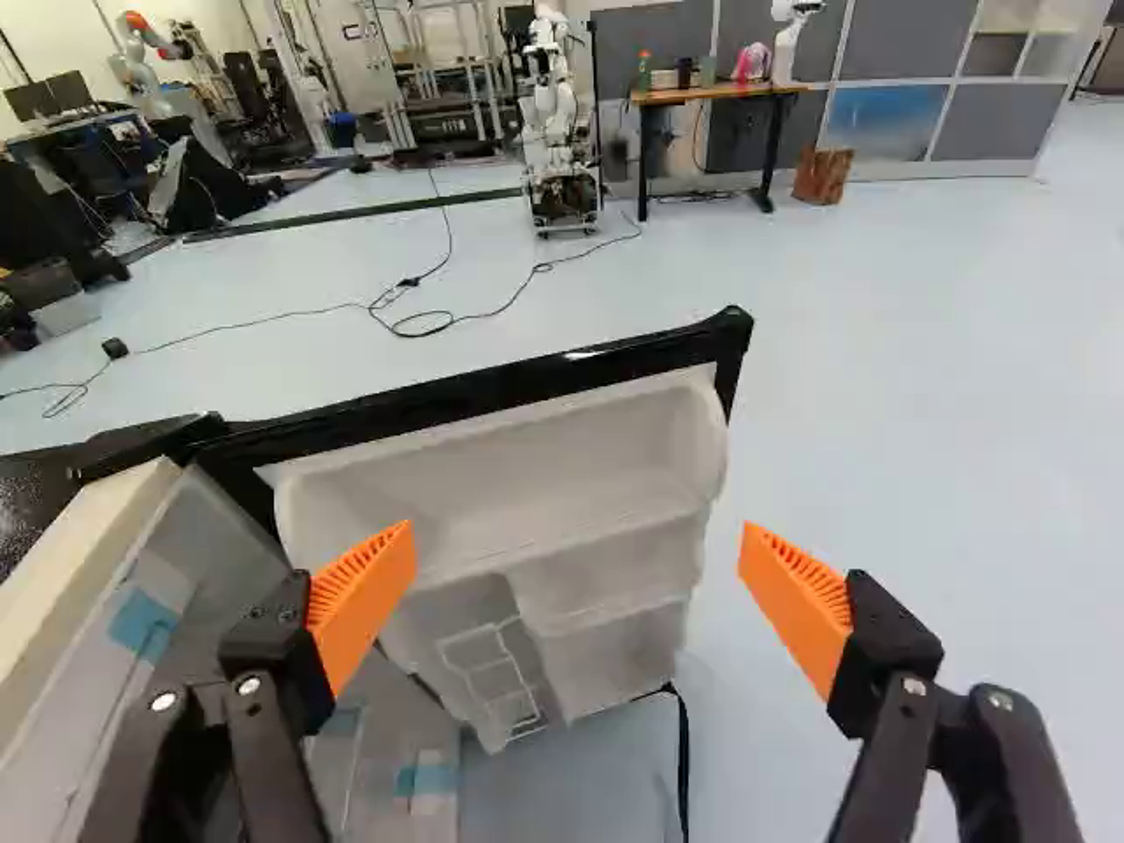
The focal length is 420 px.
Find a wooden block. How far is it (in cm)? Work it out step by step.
Position in the image: (821, 171)
Edges: (798, 170), (845, 179)
Span in the image = √((845 - 798)² + (179 - 170)²) = 48 px
Real span ≈ 31.9 cm
Depth = focal length · real span / span in the image = 420 · 31.9 / 48 = 279.1 cm
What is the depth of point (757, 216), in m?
2.859
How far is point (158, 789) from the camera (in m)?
0.083
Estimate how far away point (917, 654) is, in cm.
10.7
